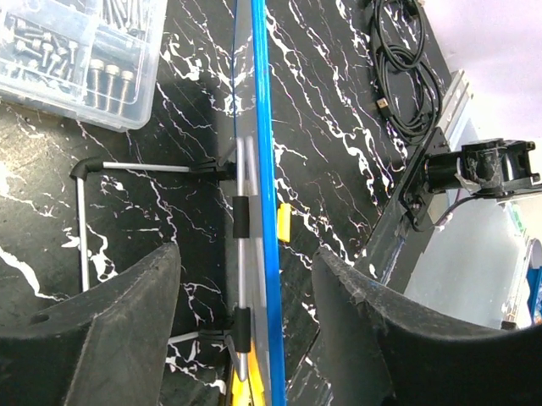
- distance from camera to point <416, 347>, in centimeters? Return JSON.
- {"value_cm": 5.6}
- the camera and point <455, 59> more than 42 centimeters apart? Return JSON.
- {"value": true}
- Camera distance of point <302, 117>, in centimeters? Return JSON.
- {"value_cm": 45.0}
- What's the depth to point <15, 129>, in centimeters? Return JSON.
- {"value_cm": 24.8}
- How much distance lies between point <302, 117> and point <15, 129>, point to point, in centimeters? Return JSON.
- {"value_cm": 30.3}
